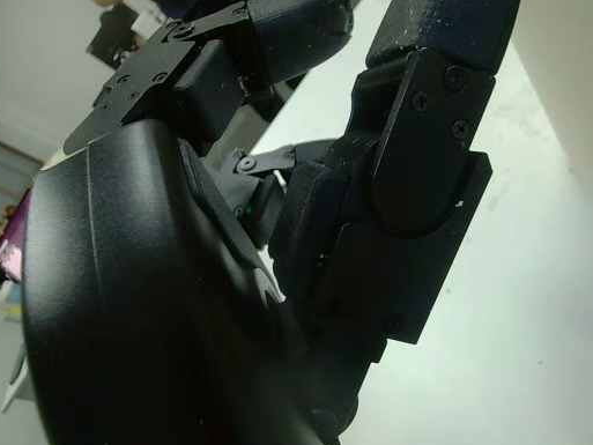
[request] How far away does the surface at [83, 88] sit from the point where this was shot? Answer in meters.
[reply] around 2.99 m
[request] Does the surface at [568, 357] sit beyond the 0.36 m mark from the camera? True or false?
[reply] false
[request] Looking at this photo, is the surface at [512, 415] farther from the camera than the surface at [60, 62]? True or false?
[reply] false
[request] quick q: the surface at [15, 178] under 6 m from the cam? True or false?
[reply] true
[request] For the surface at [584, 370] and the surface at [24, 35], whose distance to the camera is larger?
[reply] the surface at [24, 35]
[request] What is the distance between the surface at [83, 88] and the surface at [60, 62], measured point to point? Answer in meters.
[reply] around 0.25 m
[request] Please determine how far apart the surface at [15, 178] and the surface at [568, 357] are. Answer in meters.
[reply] around 3.86 m
